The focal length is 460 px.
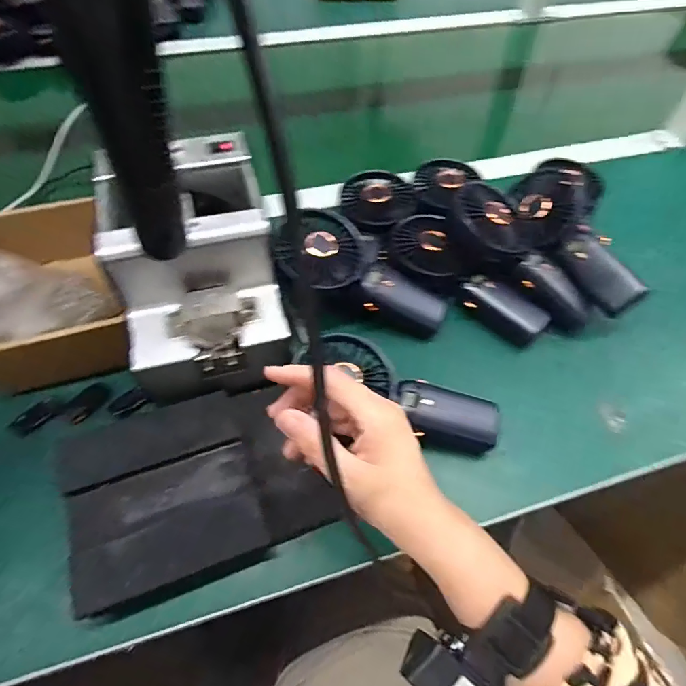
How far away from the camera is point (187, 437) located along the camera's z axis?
1.243 ft

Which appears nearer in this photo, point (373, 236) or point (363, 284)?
point (363, 284)

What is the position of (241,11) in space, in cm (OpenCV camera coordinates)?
(-22.3, -72.8, 101.1)

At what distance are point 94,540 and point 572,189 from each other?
55.1cm

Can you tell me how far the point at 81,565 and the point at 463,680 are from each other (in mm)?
271

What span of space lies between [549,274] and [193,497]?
394 millimetres

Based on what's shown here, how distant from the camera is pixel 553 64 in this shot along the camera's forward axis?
1.103m

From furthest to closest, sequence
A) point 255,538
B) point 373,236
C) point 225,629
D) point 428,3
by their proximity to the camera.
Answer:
point 428,3
point 225,629
point 373,236
point 255,538

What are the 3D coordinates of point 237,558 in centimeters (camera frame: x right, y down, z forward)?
(-7.8, 15.9, 33.9)

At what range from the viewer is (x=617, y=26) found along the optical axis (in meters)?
1.117

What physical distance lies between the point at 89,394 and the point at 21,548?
13.5cm

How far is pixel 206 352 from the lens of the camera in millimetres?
372

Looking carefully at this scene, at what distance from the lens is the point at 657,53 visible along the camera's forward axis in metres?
1.193

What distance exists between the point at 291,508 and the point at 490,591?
0.496 ft

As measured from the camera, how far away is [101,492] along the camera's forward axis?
1.176ft

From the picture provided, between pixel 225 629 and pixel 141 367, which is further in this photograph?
pixel 225 629

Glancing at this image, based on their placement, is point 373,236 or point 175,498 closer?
point 175,498

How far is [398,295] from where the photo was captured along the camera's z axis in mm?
457

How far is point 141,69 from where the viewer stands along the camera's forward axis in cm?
19.7

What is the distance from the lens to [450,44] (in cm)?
117.1

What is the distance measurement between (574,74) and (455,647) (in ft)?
4.300

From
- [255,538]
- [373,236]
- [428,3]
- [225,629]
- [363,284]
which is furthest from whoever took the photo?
[428,3]

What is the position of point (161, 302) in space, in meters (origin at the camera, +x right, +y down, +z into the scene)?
(-0.151, -0.034, 0.384)
